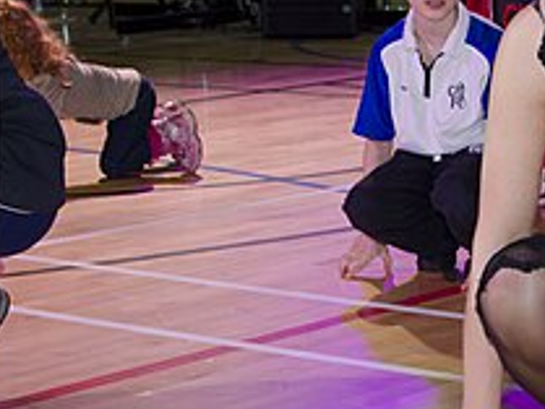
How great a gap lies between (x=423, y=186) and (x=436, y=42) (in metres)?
0.32

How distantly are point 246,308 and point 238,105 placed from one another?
3.78 meters

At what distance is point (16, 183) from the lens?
3.53 metres

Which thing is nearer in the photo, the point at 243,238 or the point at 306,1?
the point at 243,238

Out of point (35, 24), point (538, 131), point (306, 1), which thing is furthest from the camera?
point (306, 1)

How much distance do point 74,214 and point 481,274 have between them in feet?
11.5

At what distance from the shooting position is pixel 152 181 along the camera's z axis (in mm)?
6688

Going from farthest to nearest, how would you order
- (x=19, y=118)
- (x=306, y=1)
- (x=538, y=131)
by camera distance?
(x=306, y=1) → (x=19, y=118) → (x=538, y=131)

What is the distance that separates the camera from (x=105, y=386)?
4087 mm

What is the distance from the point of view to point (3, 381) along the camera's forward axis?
4152mm

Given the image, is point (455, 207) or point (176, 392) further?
point (455, 207)

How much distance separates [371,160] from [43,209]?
1.62 meters

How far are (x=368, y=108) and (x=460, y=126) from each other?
9.3 inches

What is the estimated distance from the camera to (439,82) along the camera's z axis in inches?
196

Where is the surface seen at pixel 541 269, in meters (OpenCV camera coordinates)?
(0.31, 0.08, 2.62)

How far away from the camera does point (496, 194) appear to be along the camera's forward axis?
2.70 m

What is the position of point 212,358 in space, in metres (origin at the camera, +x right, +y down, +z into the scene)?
(-0.11, 0.29, 4.29)

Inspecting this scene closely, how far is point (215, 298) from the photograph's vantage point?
4.88 meters

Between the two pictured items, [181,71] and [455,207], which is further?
[181,71]

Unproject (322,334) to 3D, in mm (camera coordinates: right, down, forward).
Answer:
(98, 258, 4493)

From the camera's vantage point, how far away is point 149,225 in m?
5.90

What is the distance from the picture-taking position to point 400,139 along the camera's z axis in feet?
16.6

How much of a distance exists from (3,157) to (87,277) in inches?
66.3
